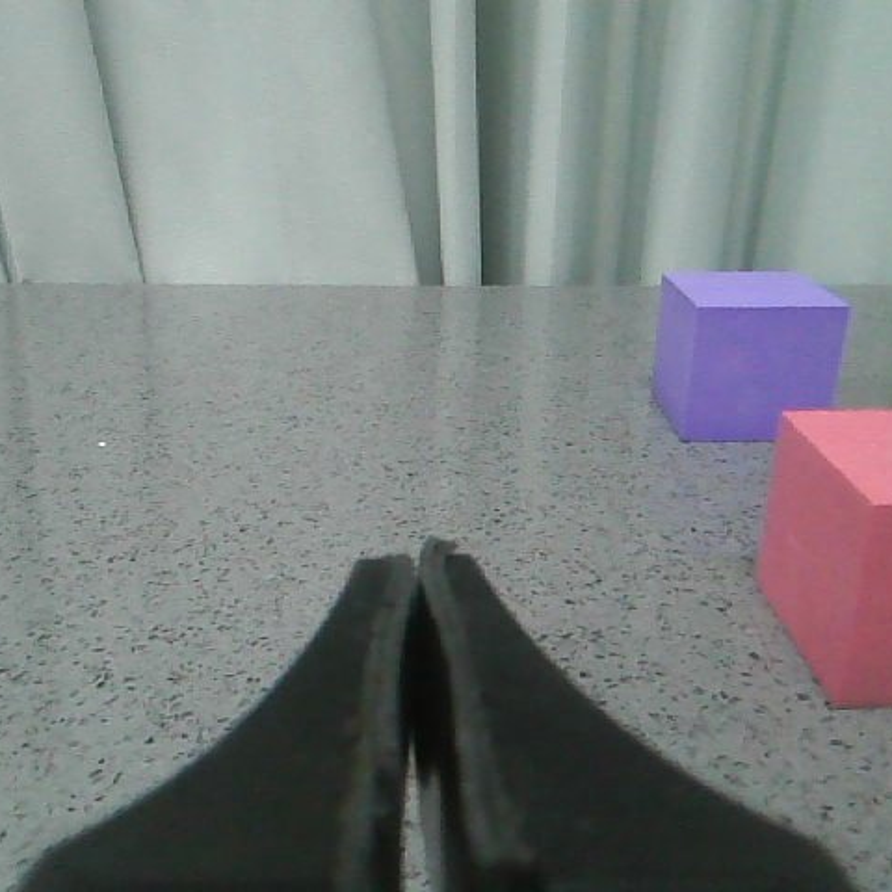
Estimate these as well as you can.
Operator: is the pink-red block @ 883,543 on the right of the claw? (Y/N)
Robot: Y
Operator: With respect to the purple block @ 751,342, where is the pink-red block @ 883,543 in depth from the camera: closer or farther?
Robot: Closer
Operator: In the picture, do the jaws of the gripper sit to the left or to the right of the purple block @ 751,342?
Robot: Left
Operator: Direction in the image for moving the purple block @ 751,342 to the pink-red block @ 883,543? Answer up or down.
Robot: Down
